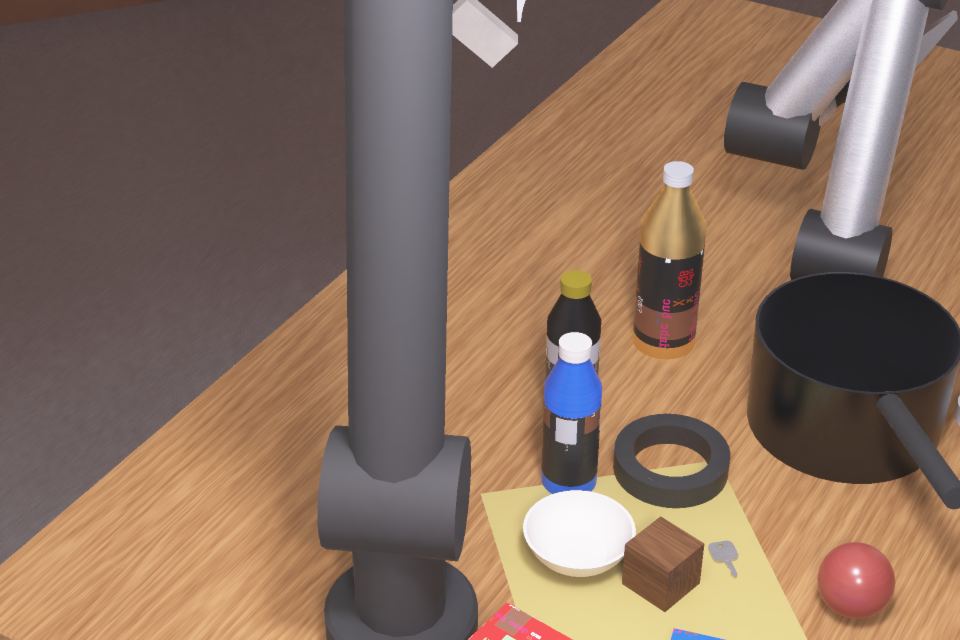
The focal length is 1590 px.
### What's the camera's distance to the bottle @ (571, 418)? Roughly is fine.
About 5ft.

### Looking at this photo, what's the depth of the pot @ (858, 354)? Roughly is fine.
About 6ft.

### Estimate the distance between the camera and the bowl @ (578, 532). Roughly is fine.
About 5ft.

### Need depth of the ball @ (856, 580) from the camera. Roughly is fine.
About 4ft.

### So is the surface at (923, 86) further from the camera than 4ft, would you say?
Yes.

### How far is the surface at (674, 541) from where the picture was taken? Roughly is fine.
About 5ft.

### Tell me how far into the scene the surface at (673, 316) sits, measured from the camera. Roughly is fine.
About 5ft.

